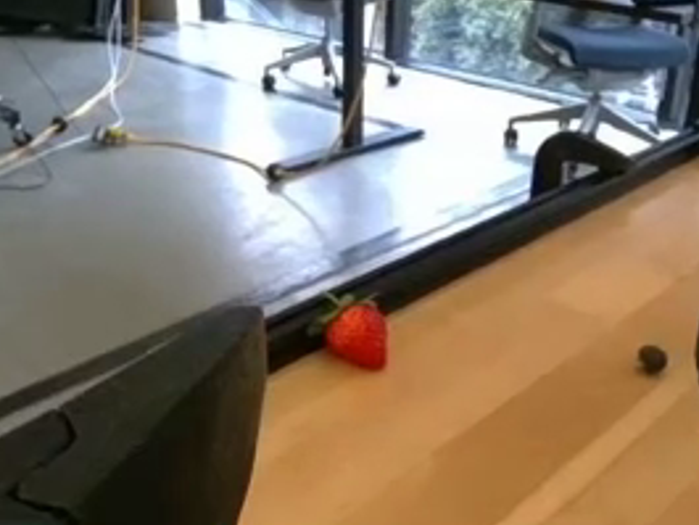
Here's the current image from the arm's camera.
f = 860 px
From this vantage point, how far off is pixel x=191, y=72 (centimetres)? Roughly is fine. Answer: roughly 397 cm
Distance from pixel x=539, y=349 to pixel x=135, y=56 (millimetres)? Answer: roughly 3990 mm
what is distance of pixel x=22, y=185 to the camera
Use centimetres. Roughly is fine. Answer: roughly 272 cm
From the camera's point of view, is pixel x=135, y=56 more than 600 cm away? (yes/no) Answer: no
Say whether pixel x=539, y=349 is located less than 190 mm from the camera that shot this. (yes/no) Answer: no
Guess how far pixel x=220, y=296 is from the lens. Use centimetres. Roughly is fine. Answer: roughly 210 cm
